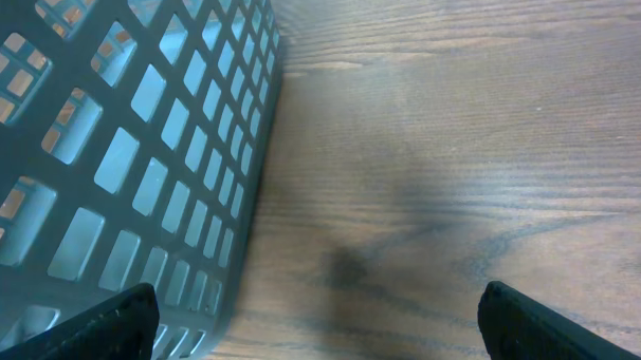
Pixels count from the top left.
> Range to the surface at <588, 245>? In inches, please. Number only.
8.9
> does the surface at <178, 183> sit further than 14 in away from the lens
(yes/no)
No
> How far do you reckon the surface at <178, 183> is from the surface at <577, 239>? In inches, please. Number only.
10.3
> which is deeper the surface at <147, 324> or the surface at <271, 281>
surface at <271, 281>
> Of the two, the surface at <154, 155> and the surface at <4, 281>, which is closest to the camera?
surface at <4, 281>
